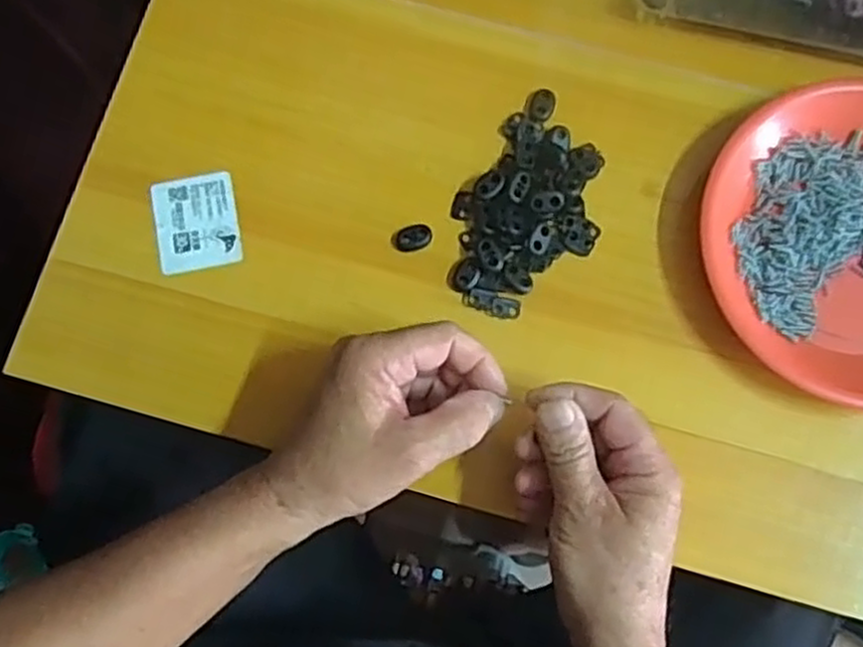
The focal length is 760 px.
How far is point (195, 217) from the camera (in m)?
0.46
